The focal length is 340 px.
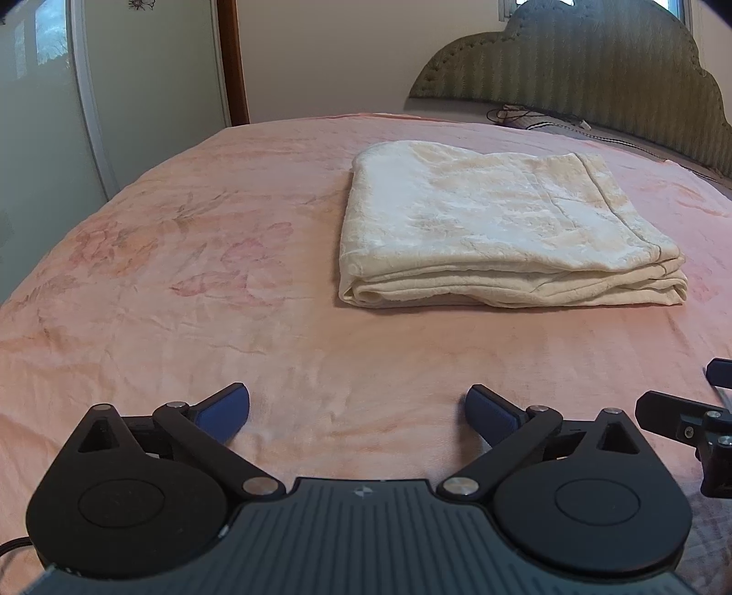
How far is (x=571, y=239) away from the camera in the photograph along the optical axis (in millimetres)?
199

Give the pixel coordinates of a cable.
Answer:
[517, 116]

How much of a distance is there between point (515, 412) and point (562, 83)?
1517 millimetres

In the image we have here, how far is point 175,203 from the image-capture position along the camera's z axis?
30.5 cm

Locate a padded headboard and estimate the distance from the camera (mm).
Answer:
(595, 78), 944 mm

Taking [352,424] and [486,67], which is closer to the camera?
[352,424]

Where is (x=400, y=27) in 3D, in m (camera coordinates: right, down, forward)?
(0.134, -1.079, 0.985)

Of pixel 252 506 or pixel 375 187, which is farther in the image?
pixel 375 187

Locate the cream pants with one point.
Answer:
[499, 229]

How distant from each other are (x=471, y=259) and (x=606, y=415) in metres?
0.108

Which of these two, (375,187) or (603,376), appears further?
(375,187)

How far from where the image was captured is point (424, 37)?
1003 mm

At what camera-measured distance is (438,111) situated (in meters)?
1.198

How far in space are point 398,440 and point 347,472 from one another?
2.5cm

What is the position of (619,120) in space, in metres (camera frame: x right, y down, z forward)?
(1.133, -0.836, 1.035)

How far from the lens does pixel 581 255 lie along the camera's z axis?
0.182 meters

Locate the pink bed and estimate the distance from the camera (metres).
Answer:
(183, 275), 0.218 metres

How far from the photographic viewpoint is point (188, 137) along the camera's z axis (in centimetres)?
96.9

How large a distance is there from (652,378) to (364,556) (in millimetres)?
195

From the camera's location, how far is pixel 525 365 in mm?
159

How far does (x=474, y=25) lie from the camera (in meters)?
0.936
